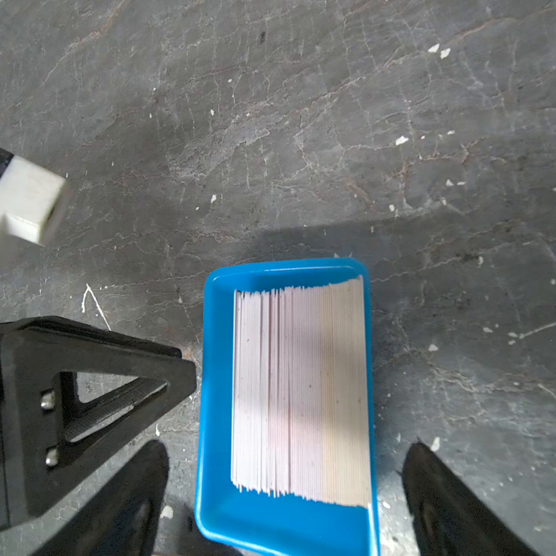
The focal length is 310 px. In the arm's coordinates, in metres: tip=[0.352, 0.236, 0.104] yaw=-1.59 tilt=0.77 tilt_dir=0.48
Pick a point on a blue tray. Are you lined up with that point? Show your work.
Blue tray: pixel (214, 385)
Going straight down, the gripper lands at: (332, 425)
Offset right in the image ≈ -0.068 m
Offset up in the image ≈ 0.011 m
Image right, in the arm's axes = (cos(yaw), sin(yaw)) = (cos(-1.59), sin(-1.59)) = (-0.019, -1.000)
Image up, in the arm's axes = (-sin(yaw), cos(yaw)) = (1.000, -0.019)
Move = offset right × image right + offset up × image up = -0.068 × (-0.019, -1.000) + 0.011 × (1.000, -0.019) = (0.012, 0.068) m
New position = tip + move = (0.352, 0.236) + (0.012, 0.068) = (0.364, 0.304) m
Length of the move = √(0.012² + 0.068²) = 0.069 m
Lined up (within 0.02 m)? 0.069 ≥ 0.02, so no
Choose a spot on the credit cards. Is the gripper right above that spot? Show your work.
Credit cards: pixel (299, 394)
Going straight down, the gripper lands at: (332, 425)
Offset right in the image ≈ -0.015 m
Offset up in the image ≈ 0.012 m
Image right, in the arm's axes = (cos(yaw), sin(yaw)) = (cos(-1.59), sin(-1.59)) = (-0.019, -1.000)
Image up, in the arm's axes = (-sin(yaw), cos(yaw)) = (1.000, -0.019)
Move = offset right × image right + offset up × image up = -0.015 × (-0.019, -1.000) + 0.012 × (1.000, -0.019) = (0.012, 0.015) m
New position = tip + move = (0.352, 0.236) + (0.012, 0.015) = (0.364, 0.251) m
Length of the move = √(0.012² + 0.015²) = 0.019 m
Lined up (within 0.02 m)? 0.019 < 0.02, so yes
